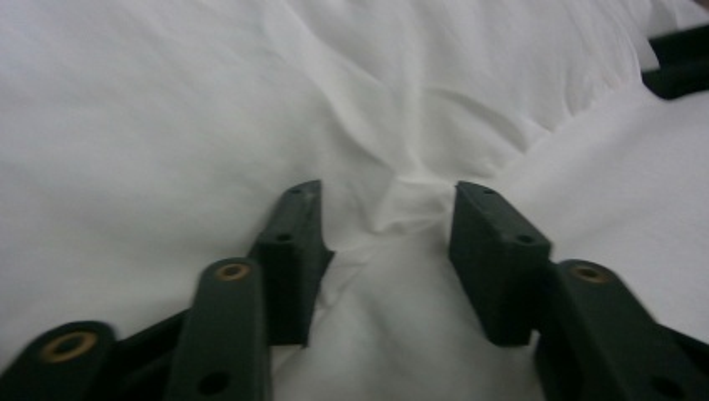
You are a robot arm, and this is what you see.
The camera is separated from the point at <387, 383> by ninety-two millimetres.
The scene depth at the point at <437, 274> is one hundred eleven millimetres.
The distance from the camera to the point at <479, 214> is eighty-seven millimetres.
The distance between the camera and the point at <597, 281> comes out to sixty-seven millimetres.
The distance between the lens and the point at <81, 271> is one hundred sixteen millimetres.
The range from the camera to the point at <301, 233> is eighty millimetres.
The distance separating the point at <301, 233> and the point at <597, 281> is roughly fifty-nine millimetres.
